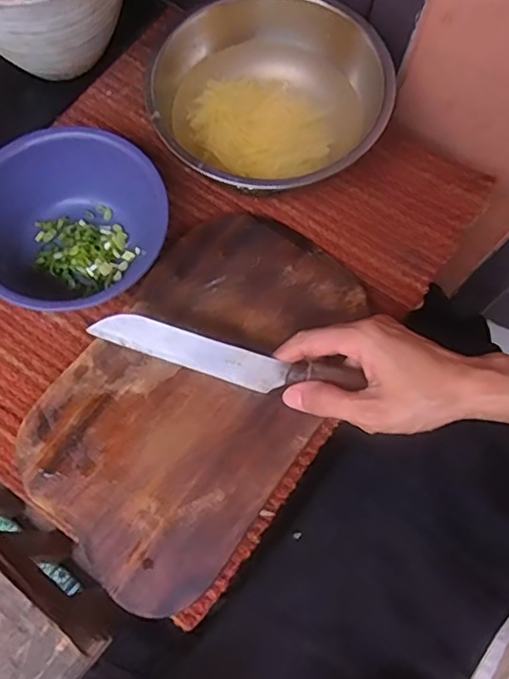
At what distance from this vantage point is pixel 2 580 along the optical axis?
387mm

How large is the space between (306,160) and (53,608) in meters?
0.397

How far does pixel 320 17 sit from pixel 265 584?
1.547 feet

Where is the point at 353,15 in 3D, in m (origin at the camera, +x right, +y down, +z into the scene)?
(0.081, -0.266, 0.499)

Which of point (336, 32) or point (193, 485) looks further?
point (336, 32)

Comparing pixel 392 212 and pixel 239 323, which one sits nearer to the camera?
pixel 239 323

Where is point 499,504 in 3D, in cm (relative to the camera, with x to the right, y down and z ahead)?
(17.0, 11.5, 41.8)

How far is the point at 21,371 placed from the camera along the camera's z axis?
475 mm

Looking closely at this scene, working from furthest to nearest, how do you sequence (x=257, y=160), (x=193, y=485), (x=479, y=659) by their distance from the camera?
(x=257, y=160) > (x=193, y=485) > (x=479, y=659)

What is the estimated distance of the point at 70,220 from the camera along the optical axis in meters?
0.513

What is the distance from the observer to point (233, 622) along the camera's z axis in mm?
458

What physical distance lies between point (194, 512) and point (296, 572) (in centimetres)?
10.9

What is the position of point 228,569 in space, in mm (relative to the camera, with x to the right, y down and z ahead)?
(-19, 167, 425)

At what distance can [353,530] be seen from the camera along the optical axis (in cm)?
47.1

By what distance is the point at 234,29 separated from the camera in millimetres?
520

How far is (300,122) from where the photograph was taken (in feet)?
1.721

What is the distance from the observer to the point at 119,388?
0.452 metres

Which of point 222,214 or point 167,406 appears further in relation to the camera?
point 222,214

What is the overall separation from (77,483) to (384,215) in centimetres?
33.6

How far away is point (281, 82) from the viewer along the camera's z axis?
536 mm

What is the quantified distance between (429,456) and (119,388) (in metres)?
0.248

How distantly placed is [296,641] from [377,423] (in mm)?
182

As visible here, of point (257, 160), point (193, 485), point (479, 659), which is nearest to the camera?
point (479, 659)
